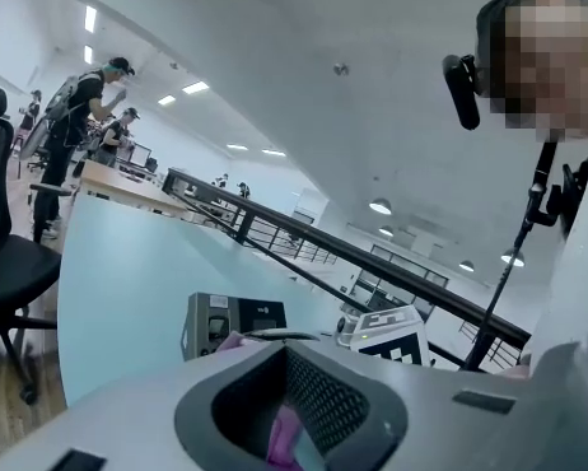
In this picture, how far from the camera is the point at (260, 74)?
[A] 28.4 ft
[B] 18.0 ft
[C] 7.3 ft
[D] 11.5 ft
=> [C]
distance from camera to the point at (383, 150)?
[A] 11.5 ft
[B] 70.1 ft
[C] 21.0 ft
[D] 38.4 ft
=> [A]
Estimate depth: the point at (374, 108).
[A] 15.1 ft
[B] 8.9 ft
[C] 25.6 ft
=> [B]
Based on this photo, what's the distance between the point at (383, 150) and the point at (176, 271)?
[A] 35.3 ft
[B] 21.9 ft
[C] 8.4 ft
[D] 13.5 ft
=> [D]
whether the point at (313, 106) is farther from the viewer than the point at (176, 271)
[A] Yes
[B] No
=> [A]
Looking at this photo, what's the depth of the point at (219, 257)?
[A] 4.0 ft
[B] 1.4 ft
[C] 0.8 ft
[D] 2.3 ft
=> [D]
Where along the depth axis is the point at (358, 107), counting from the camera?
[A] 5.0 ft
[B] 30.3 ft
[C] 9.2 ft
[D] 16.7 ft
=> [C]
